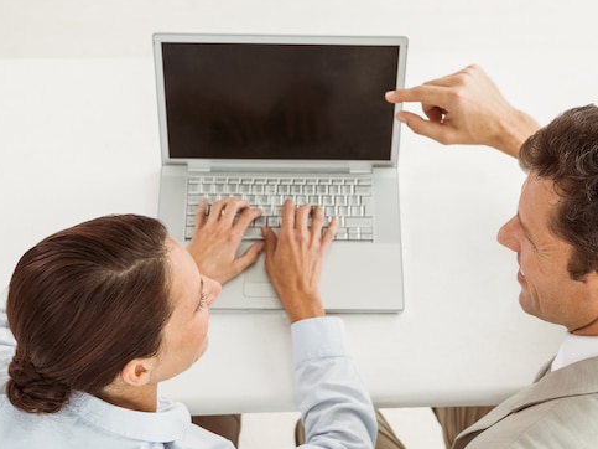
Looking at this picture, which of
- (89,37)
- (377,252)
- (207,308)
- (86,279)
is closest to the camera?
(86,279)

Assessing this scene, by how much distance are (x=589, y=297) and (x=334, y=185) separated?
0.52 m

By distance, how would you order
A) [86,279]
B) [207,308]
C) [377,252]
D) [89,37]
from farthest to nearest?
[89,37], [377,252], [207,308], [86,279]

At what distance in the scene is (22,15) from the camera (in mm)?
2713

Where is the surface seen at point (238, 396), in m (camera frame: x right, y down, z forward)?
(-0.09, 0.27, 1.26)

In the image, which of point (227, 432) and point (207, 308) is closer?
point (207, 308)

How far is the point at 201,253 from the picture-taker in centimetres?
136

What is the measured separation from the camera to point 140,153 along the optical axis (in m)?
1.52

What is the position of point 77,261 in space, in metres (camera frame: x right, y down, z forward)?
(-0.25, 0.04, 0.92)

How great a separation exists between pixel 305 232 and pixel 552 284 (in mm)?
436

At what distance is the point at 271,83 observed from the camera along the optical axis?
134 centimetres

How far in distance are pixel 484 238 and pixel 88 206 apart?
0.71 meters

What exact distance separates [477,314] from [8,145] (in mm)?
914

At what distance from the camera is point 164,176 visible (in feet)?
4.80

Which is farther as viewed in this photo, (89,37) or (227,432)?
(89,37)

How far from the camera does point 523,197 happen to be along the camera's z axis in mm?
1159

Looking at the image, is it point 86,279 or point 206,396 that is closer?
point 86,279

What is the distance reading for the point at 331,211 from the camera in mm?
1431

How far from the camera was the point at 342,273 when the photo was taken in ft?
4.49

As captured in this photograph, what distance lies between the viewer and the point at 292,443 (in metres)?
2.02

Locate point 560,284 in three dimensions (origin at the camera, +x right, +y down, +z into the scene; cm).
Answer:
(37, 9, 113)

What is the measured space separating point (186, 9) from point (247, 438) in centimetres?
144

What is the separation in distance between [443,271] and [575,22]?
167 centimetres
